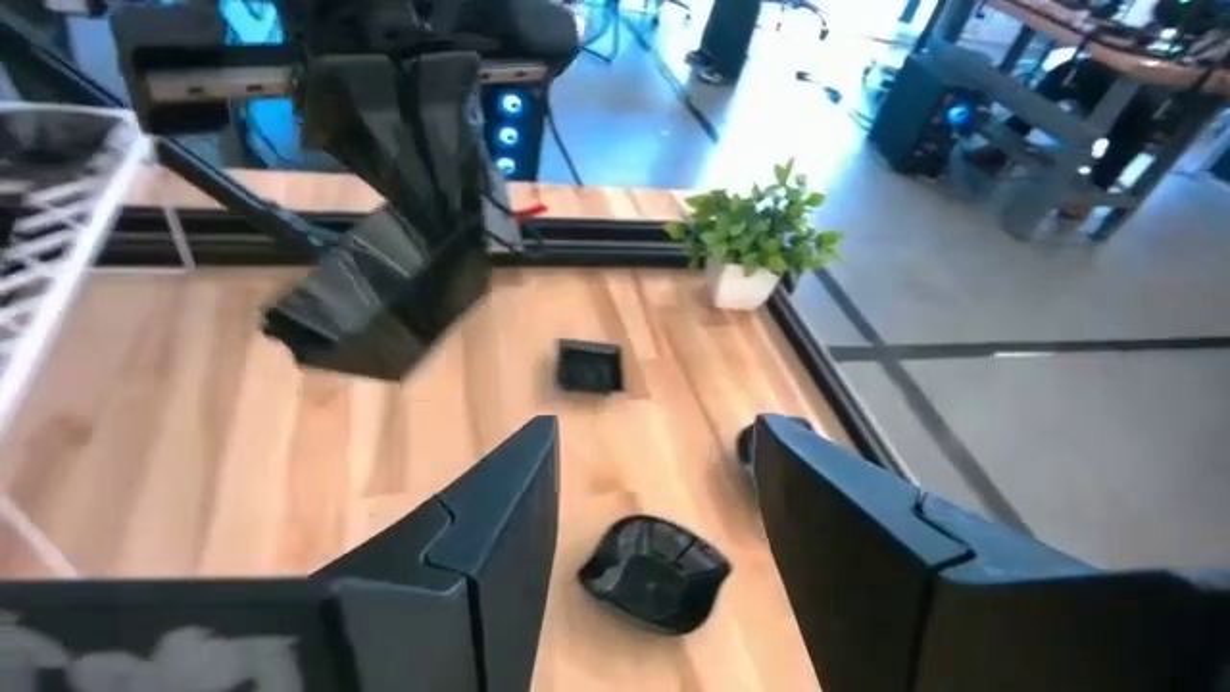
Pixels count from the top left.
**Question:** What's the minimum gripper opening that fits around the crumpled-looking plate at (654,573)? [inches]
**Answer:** About 3.5 inches, judging by the image.

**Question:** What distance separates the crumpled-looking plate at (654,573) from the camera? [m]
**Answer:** Around 0.444 metres.

